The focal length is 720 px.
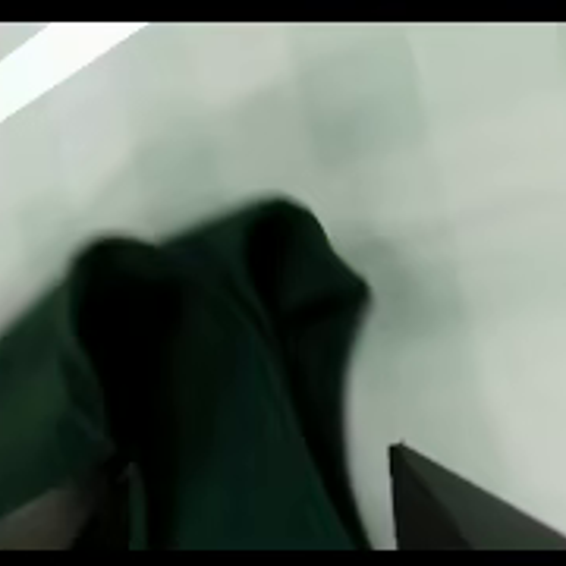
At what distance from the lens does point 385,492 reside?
0.791 feet

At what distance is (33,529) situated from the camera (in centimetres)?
13.4

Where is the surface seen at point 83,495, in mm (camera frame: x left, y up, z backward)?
(43, -46, -153)

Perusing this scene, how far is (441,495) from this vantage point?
15.8cm

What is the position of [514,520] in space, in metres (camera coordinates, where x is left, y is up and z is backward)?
(-0.047, -0.048, -0.144)

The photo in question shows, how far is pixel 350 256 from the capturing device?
245 mm

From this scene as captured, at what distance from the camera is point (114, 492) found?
0.17 meters

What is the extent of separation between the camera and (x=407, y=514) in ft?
0.58

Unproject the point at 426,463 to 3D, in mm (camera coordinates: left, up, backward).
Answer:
(-36, -45, -179)

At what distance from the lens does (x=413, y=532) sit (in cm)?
17.5

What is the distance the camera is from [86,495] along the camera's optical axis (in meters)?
0.15

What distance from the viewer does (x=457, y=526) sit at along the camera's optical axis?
148 millimetres
